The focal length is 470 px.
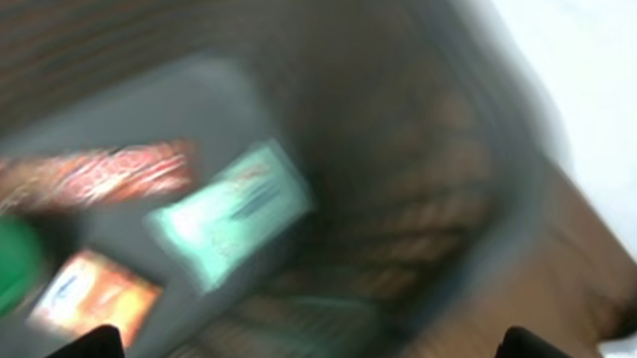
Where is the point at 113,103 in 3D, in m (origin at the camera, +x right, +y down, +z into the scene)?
(-0.196, -0.072, 0.445)

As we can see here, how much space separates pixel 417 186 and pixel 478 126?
7.0cm

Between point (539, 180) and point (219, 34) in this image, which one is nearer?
point (539, 180)

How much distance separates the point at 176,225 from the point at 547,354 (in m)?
0.393

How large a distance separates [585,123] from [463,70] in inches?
15.94

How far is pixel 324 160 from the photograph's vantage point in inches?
16.75

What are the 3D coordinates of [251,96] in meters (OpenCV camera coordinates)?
(-0.065, -0.080, 0.459)

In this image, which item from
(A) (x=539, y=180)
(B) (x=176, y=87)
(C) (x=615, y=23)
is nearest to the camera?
(A) (x=539, y=180)

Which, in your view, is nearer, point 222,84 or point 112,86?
point 112,86

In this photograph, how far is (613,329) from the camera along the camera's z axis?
0.628 metres

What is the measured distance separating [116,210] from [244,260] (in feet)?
0.409

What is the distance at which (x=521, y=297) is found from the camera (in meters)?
0.595

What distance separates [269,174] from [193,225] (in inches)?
3.59

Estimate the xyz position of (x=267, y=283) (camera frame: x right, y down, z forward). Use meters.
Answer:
(-0.049, 0.100, 0.448)

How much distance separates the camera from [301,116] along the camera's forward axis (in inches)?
16.35

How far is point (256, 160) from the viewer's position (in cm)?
47.8

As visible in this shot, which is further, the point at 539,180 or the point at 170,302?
the point at 170,302

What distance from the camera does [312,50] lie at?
0.359 meters

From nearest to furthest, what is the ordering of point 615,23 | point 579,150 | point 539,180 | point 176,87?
point 539,180, point 176,87, point 615,23, point 579,150

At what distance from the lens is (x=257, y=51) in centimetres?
40.9

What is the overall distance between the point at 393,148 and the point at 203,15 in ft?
0.673

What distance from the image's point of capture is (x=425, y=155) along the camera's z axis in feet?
1.069

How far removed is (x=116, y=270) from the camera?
15.96 inches
